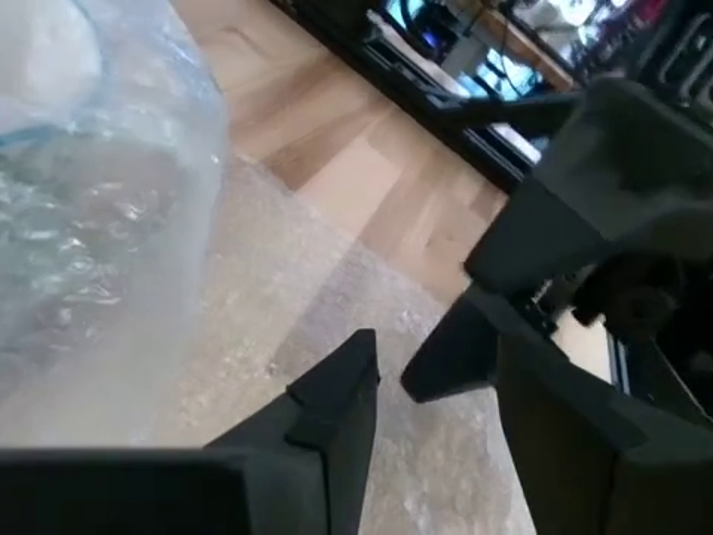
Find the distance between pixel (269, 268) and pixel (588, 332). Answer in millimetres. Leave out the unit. 283
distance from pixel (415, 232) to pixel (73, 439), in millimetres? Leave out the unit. 241
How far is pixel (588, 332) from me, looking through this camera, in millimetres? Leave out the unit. 390
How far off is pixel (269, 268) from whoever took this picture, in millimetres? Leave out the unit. 252
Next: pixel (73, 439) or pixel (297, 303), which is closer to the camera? pixel (73, 439)
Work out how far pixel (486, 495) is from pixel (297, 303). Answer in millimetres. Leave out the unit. 133
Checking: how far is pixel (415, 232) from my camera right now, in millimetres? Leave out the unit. 344
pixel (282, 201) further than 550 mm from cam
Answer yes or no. no
